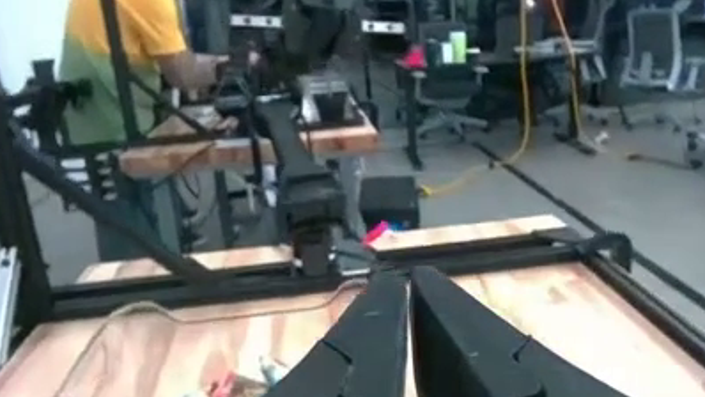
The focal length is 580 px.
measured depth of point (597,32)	4.92m
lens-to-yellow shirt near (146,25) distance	1.90m
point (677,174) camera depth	3.89m
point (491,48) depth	4.95m
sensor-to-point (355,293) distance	0.76m
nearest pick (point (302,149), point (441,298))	point (441,298)
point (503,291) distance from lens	0.73m
